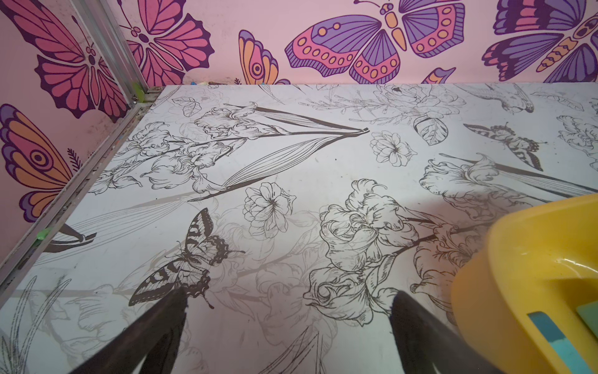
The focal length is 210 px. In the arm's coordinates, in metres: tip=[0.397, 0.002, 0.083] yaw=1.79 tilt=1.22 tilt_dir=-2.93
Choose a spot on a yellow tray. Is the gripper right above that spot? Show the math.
Yellow tray: at (534, 270)
Where the gripper would land: (294, 337)
Error right in the picture ≈ 0.202 m
Error up in the picture ≈ 0.041 m
Picture right, in the arm's axes = (cos(yaw), sin(yaw)) = (cos(1.79), sin(1.79)) = (-0.217, 0.976)
Picture up, in the arm's axes = (-sin(yaw), cos(yaw)) = (-0.976, -0.217)
Move = error right × picture right + error up × picture up = 0.202 × (-0.217, 0.976) + 0.041 × (-0.976, -0.217) = (-0.084, 0.188) m
Target = tip + move = (0.397, 0.002) + (-0.084, 0.188) = (0.313, 0.190) m
Length of the move = √((-0.084)² + 0.188²) = 0.206 m
Lined up (within 0.02 m)? 0.206 ≥ 0.02, so no
